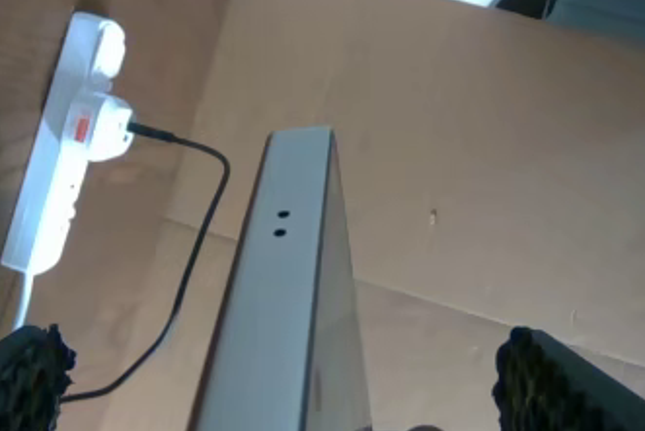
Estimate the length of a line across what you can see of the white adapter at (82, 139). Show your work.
Real size ≈ 20.5 cm
Edges: (44, 272), (116, 25)
Size in the image = sqrt((116 - 44)^2 + (272 - 25)^2) = 257 px
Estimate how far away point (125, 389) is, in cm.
89.4
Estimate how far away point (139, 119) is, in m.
0.70
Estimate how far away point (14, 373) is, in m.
0.08
